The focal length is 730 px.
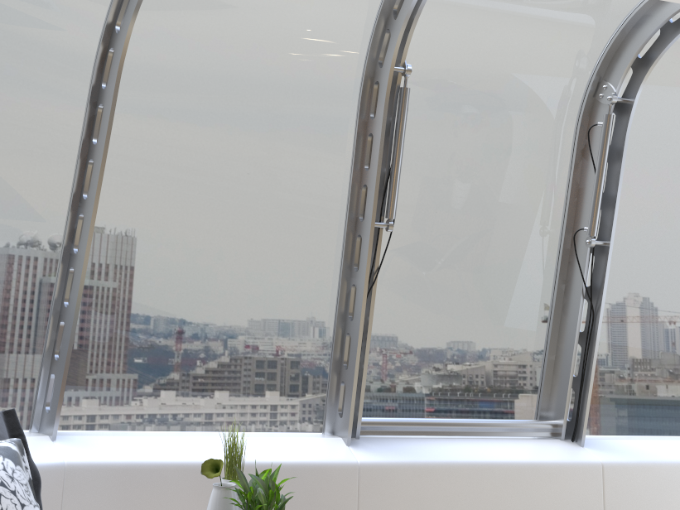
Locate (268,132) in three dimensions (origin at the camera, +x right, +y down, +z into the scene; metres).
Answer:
(-0.41, -0.71, 4.21)

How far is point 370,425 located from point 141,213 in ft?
6.07

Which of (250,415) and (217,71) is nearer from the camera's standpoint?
(217,71)

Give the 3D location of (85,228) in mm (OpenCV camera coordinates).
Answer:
(-1334, -141, 3810)

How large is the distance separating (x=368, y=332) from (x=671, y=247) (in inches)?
88.9

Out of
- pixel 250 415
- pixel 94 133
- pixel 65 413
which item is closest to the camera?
pixel 94 133

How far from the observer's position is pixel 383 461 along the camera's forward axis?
4141 mm

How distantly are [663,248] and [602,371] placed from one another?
36.3 inches

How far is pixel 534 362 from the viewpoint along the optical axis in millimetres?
4900

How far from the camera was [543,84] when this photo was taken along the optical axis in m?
4.56

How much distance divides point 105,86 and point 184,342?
151 cm

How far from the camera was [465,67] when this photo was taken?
14.4 feet

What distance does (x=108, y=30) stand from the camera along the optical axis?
382 centimetres

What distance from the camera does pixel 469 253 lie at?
4660mm

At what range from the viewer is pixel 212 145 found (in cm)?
414

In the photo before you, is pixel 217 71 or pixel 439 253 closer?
pixel 217 71

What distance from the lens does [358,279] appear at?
428cm

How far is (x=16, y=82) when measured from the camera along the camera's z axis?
361 cm

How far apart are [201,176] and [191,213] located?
215mm

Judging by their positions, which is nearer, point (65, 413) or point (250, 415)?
point (65, 413)

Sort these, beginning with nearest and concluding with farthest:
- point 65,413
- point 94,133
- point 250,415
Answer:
point 94,133 → point 65,413 → point 250,415

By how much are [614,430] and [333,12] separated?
3.37m

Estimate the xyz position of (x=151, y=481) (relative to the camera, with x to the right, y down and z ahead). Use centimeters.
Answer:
(-97, 116, 376)
